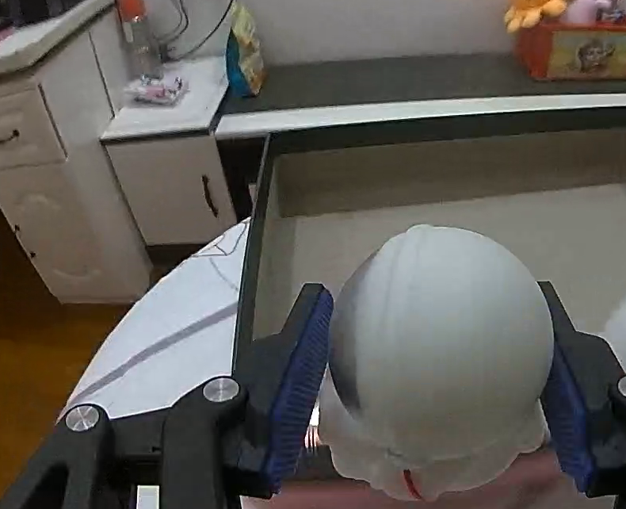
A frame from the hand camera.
Query: Quick one: depth of the white desk seen at column 6, row 124? A rough figure will do.
Result: 855 millimetres
Query: So how much further back is the spot at column 131, row 170 than the box seen at column 252, row 250, then? A rough figure will do.
Result: 853 millimetres
Query: Estimate the distance between the camera and the orange bin seen at column 581, row 48. A rough figure will do.
Result: 972 millimetres
Query: Tell me how far into the scene the spot at column 555, row 74 sits, measured from the camera. A rough figure will do.
Result: 1029 millimetres
Query: distance the white desk seen at column 6, row 124 and the box seen at column 252, row 250
A rough figure will do.
Result: 904 millimetres
Query: Between the spot at column 471, row 462 and the spot at column 26, row 28, which is nearer the lens?
Result: the spot at column 471, row 462
